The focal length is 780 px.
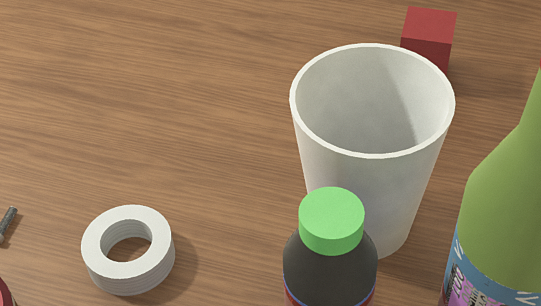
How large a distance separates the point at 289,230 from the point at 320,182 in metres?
0.078

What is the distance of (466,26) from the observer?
2.033ft

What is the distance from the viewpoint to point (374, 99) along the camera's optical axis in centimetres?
46.4

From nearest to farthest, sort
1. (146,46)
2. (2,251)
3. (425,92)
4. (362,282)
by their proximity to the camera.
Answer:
(362,282) < (425,92) < (2,251) < (146,46)

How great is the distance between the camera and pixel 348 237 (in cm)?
34.5

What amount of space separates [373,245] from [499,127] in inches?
8.26

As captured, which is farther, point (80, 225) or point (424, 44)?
point (424, 44)

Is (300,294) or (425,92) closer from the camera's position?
(300,294)

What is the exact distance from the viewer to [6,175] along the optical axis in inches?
21.01

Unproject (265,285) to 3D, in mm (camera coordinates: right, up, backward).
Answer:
(-3, -80, -467)

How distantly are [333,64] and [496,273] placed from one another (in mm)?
166

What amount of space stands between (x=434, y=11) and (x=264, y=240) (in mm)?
209

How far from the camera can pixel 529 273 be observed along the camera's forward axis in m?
0.316

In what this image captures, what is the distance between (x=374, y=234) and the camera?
44.8 cm

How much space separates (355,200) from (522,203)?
8.2 centimetres

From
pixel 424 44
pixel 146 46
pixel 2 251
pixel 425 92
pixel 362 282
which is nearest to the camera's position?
pixel 362 282

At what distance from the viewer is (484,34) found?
61.2 centimetres

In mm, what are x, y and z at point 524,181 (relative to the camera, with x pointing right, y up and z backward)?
(97, -11, -297)

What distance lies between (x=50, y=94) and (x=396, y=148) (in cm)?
27.0

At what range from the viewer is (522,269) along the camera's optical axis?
0.316 meters

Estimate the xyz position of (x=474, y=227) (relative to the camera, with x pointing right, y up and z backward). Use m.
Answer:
(0.085, -0.031, -0.322)

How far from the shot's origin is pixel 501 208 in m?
0.308
